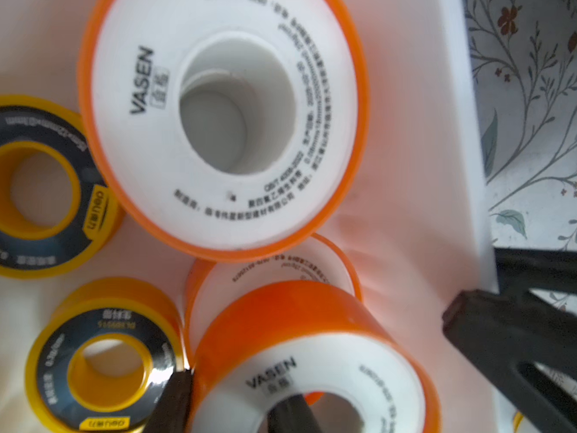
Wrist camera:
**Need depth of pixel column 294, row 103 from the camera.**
Approximately 7.0 centimeters.

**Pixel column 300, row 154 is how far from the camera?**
Somewhere near 7.1 centimeters.

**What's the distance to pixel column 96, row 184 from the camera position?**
8.4 centimeters from the camera.

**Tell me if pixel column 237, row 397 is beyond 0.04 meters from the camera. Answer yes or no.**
Yes

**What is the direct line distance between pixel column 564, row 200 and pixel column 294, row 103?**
Around 19.0 centimeters, point to point.

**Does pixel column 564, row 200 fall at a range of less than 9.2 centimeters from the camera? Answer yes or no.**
No

